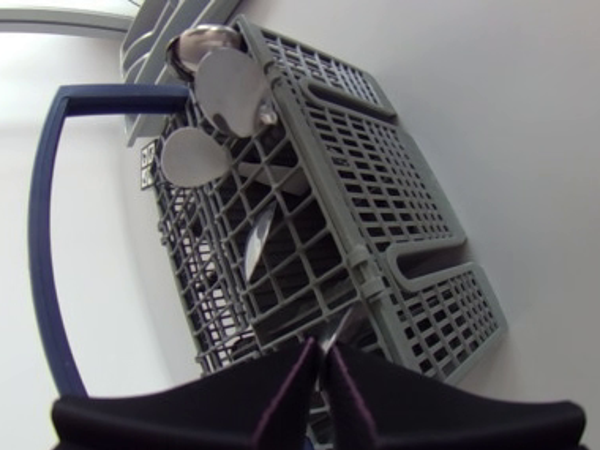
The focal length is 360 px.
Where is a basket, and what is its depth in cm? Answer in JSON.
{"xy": [365, 239], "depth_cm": 13.7}
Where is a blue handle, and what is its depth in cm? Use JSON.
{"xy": [81, 100], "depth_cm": 14.8}
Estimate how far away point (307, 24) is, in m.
0.28
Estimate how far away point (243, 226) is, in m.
0.17
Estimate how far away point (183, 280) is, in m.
0.22
